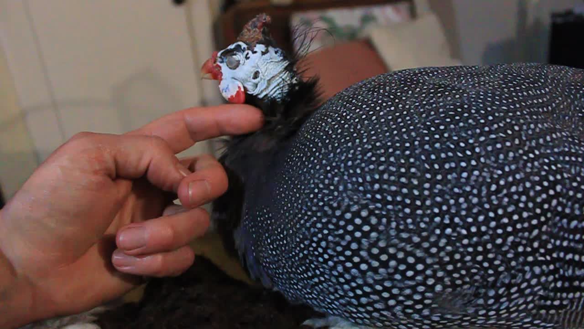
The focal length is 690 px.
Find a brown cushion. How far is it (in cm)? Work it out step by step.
Pixel: (343, 66)
Opposite edges: (302, 74), (381, 58)
Apparent span = √((381 - 302)² + (74 - 58)²) = 81 px
Actual span ≈ 24.0 cm
Depth = focal length × actual span / apparent span = 690 × 24.0 / 81 = 204.4 cm
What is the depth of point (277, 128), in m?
1.171
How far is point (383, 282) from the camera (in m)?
0.982
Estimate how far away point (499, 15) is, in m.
3.094
